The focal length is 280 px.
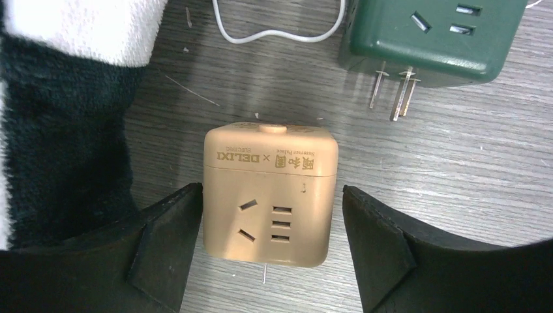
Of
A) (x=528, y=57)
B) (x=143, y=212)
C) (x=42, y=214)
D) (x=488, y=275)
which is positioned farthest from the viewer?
(x=528, y=57)

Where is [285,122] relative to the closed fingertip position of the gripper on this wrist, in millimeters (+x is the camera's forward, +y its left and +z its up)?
(17, -8, 39)

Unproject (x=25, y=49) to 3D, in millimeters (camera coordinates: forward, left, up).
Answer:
(64, 57, 25)

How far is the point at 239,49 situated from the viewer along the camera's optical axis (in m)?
0.161

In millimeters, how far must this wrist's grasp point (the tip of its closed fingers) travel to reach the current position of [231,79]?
70

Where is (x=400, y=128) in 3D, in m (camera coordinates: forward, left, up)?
(0.161, -0.071, 0.017)

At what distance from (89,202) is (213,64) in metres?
0.104

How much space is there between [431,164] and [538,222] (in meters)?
0.071

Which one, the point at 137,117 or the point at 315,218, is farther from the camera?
the point at 137,117

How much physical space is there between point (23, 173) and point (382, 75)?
6.08 inches

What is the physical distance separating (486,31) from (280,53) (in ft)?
0.313

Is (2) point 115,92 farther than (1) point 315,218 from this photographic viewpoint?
No

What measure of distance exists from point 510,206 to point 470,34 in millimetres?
118

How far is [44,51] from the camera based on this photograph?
0.067 metres

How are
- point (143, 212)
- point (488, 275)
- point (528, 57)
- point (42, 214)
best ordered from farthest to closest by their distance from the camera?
1. point (528, 57)
2. point (143, 212)
3. point (42, 214)
4. point (488, 275)

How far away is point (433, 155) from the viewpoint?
0.162 m

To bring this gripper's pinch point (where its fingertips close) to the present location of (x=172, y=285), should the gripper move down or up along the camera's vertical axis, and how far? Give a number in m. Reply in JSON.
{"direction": "down", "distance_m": 0.031}

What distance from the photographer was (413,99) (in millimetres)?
157

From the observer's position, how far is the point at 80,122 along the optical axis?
83 millimetres

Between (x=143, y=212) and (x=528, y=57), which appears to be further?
(x=528, y=57)

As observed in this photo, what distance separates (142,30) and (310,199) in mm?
83

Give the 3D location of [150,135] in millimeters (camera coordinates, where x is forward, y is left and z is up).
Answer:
(176, 79, 14)

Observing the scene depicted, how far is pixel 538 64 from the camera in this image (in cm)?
14.7

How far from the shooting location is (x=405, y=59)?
105 mm

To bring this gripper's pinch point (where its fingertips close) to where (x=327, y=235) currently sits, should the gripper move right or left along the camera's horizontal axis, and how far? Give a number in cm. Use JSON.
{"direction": "right", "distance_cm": 2.4}

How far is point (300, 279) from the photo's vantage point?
18.5 cm

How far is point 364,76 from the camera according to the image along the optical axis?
0.157 m
